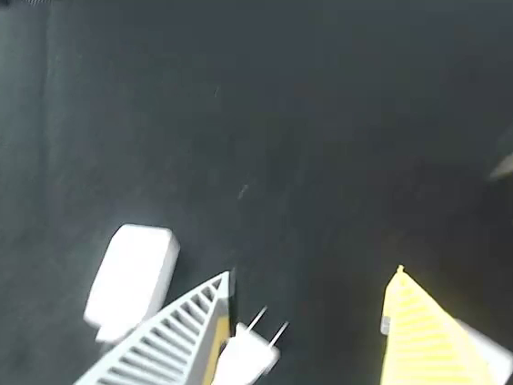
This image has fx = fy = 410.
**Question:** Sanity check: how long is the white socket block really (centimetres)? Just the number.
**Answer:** 6.0

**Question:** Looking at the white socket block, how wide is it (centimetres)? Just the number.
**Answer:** 3.6

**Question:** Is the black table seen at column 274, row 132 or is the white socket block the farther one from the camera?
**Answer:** black table

